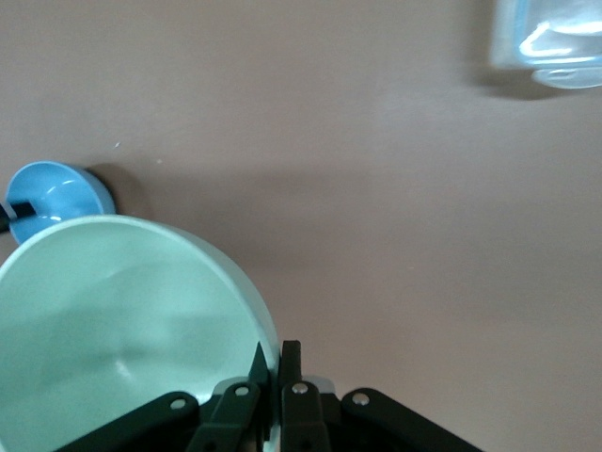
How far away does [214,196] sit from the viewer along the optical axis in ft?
1.472

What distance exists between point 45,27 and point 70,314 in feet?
1.419

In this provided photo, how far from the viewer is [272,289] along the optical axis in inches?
18.34

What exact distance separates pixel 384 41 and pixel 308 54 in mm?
81

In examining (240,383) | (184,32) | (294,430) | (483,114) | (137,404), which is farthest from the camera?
(184,32)

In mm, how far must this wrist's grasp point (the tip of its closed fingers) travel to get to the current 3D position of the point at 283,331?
324

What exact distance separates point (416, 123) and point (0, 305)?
14.69 inches

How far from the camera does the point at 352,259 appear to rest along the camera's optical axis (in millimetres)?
438

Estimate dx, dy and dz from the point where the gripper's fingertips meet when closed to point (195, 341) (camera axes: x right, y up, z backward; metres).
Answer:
(-0.043, 0.003, -0.017)

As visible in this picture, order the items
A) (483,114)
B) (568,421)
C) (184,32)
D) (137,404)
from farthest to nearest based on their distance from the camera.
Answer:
(568,421) > (184,32) > (483,114) > (137,404)

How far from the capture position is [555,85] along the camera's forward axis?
307 millimetres

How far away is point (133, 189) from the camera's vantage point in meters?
0.466

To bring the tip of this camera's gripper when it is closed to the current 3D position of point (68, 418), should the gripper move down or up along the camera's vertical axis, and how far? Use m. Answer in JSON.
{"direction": "down", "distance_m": 0.027}

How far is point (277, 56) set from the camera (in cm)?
39.7

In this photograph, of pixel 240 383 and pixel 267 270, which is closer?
pixel 240 383

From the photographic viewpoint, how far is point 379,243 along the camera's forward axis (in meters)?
0.428

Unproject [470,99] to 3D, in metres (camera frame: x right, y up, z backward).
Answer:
(0.174, 0.133, -0.375)

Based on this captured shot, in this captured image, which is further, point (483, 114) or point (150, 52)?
point (150, 52)

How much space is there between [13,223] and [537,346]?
0.660 meters

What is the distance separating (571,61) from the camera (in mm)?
293

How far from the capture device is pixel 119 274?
175mm

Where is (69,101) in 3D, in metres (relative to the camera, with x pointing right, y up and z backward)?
(-0.293, 0.158, -0.451)

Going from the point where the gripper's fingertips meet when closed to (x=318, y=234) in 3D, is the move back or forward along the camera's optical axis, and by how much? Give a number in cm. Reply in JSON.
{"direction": "forward", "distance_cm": 27.4}

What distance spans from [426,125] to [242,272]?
12.15 inches

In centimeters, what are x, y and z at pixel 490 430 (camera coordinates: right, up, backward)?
(24.0, -26.1, -46.3)

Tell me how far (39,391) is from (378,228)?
0.341 metres
